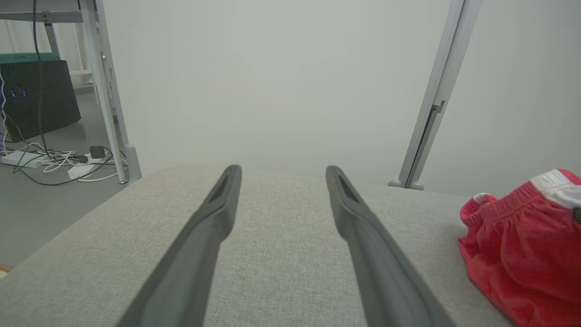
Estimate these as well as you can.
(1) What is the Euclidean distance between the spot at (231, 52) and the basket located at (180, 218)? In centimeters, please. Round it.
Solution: no basket visible
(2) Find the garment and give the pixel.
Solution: (522, 245)
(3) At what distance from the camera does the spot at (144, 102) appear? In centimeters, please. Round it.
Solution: 78 cm
